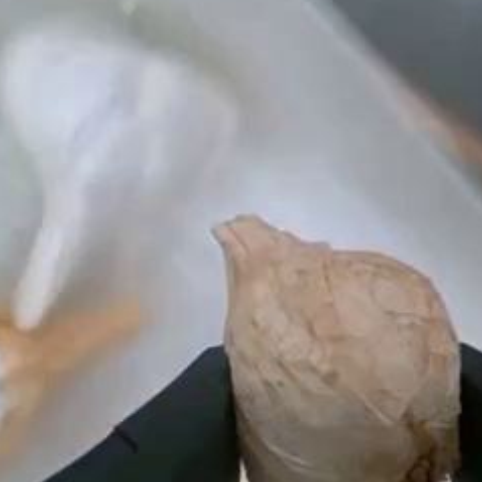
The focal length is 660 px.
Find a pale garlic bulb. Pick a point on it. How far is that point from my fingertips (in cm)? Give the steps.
Where the fingertips would meet: pixel (328, 382), depth ≈ 10.9 cm
Pale garlic bulb: pixel (341, 347), depth ≈ 8.4 cm
Forward = object depth − fingertip depth = 8.4 − 10.9 = -2.5 cm
Right of the fingertips ≈ -0.1 cm
Down from the fingertips ≈ -0.9 cm
Straight-line distance = √(forward² + right² + down²) = √((-2.5)² + (-0.1)² + (-0.9)²) = 2.7 cm
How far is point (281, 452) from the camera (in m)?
0.09
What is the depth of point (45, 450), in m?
0.18
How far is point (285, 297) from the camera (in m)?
0.09
